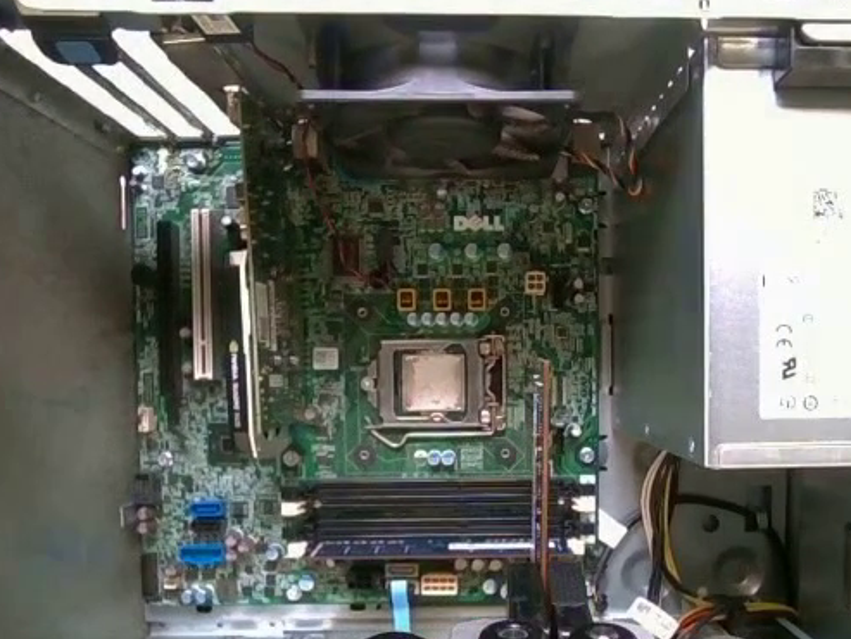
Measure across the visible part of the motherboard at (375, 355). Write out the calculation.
Real size ~ 24.5 cm
Opposite edges: (135, 355), (598, 355)
Size in pixels = 598 - 135 = 463 px
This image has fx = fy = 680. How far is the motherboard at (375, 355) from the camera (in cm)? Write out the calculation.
Depth = focal length * real size / size in pixels = 680 * 24.5 / 463 = 36.0 cm
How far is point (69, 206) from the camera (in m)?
0.309
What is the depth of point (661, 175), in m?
0.269
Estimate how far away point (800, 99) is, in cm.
21.9
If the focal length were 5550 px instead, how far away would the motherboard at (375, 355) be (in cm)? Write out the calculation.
Depth = focal length * real size / size in pixels = 5550 * 24.5 / 463 = 293.7 cm
